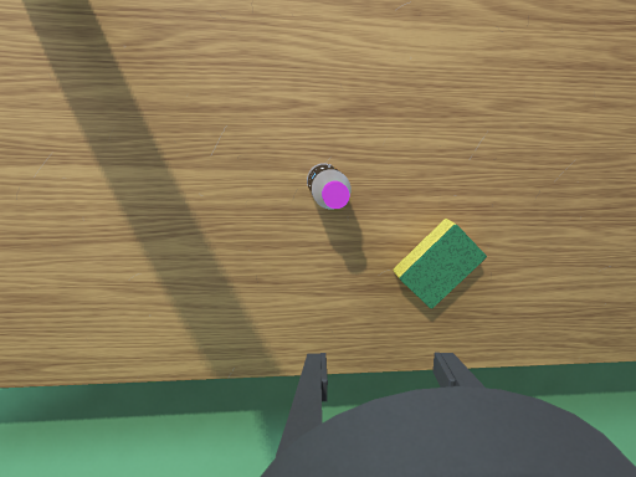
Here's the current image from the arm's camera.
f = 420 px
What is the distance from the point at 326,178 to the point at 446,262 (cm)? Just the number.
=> 23.0
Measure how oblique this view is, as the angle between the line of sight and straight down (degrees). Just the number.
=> 17
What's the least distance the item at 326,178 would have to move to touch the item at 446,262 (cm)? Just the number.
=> 14.7
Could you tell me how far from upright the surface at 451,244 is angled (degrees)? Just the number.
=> 90
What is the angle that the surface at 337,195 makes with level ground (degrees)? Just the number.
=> 0
